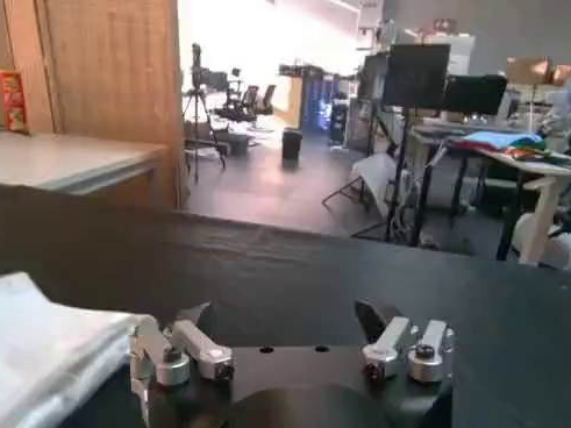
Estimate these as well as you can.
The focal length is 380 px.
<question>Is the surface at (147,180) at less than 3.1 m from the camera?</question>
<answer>yes</answer>
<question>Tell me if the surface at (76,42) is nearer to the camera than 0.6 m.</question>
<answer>no</answer>
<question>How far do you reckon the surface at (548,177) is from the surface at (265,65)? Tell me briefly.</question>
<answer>roughly 5.36 m</answer>
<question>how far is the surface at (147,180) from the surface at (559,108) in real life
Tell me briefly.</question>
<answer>About 2.75 m apart.</answer>
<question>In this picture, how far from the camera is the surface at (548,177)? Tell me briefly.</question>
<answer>Its depth is about 1.43 m.</answer>
